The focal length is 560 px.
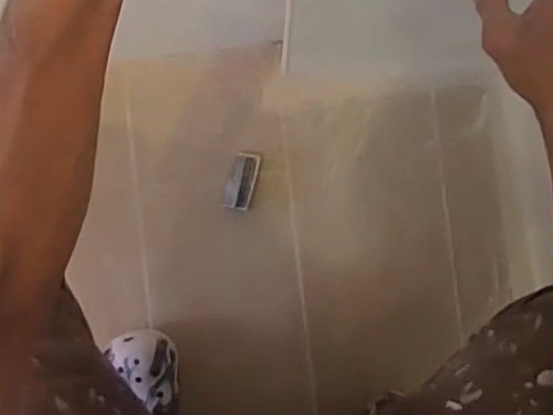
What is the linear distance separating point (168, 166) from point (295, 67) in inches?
8.13

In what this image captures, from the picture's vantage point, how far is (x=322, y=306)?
0.721m

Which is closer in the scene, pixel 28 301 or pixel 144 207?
pixel 28 301

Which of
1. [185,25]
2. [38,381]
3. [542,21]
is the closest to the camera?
[542,21]

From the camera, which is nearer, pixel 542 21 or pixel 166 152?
pixel 542 21

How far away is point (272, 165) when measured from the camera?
2.387 feet

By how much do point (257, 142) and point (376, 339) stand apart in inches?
11.65

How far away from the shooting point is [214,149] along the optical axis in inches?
28.80

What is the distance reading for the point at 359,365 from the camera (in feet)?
2.348

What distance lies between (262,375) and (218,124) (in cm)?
32.9

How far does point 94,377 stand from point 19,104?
0.278 meters

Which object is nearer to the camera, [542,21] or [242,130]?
[542,21]

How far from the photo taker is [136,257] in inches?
28.49

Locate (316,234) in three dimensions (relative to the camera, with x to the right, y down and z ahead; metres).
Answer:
(0.051, 0.035, 0.726)

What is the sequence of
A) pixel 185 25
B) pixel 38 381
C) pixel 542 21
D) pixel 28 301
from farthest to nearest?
pixel 185 25
pixel 38 381
pixel 542 21
pixel 28 301

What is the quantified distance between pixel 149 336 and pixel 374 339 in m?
0.282

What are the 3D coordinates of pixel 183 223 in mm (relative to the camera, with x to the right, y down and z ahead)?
(-121, 21, 733)

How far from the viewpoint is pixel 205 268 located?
73.1 centimetres

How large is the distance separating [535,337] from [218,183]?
435mm

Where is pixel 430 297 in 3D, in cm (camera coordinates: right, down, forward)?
(19.6, 11.4, 71.5)

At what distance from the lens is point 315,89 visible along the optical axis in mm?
711

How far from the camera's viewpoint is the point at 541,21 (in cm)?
38.2

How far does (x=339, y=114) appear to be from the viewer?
28.24 inches
